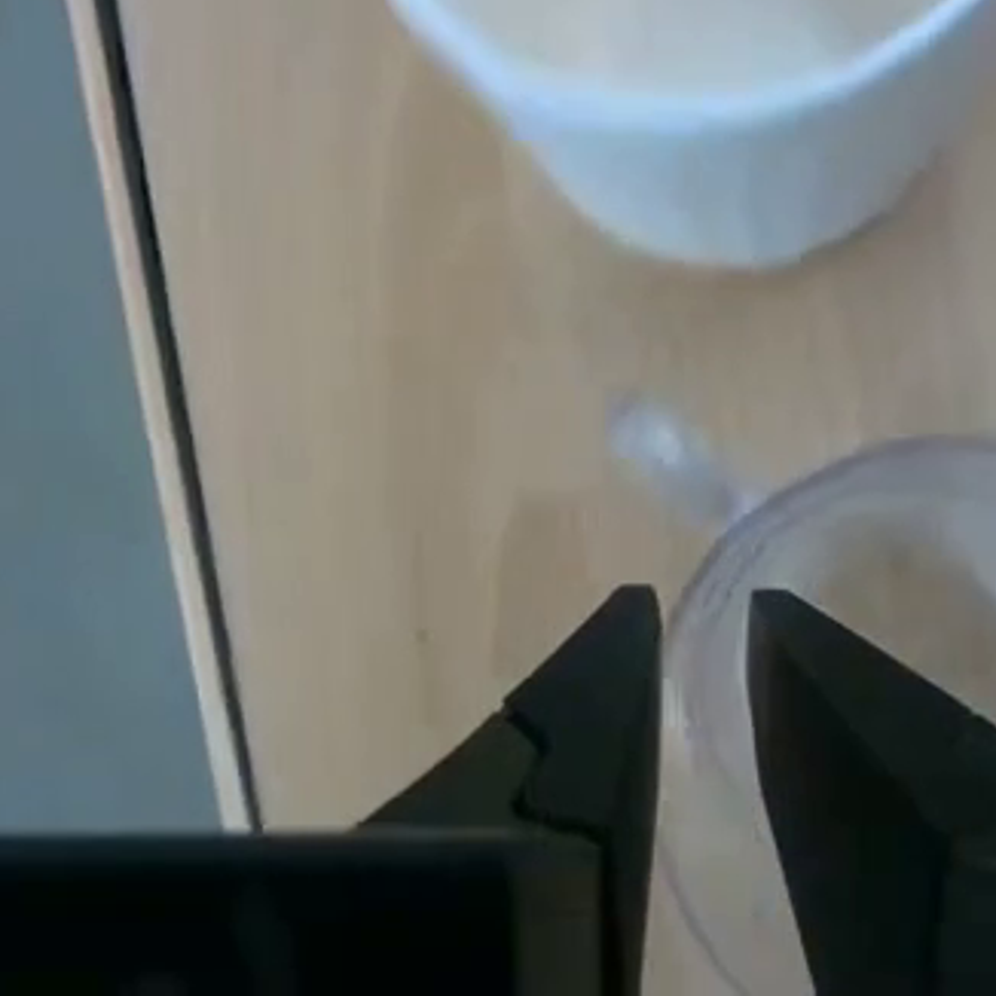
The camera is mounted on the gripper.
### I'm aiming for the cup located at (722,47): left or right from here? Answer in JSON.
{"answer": "right"}

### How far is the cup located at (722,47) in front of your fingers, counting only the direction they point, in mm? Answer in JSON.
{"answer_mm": 118}

